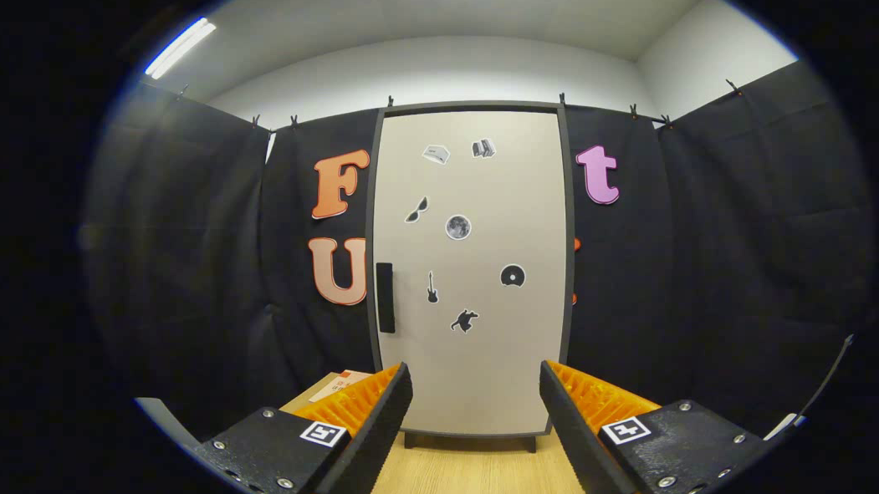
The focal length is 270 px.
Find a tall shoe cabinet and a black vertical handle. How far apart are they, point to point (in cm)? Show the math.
Tall shoe cabinet: at (472, 192), depth: about 44.3 cm
Black vertical handle: at (385, 297), depth: about 45.5 cm
Offset across the image: about 25.4 cm
Depth offset = 45.5 - 44.3 = 1.2 cm
Straight-line distance = sqrt(offset across the image^2 + depth offset^2) = sqrt(25.4^2 + 1.2^2) = 25.4 cm
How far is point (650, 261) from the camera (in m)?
0.903
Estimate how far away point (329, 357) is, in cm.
97.7
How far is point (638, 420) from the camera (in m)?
0.065
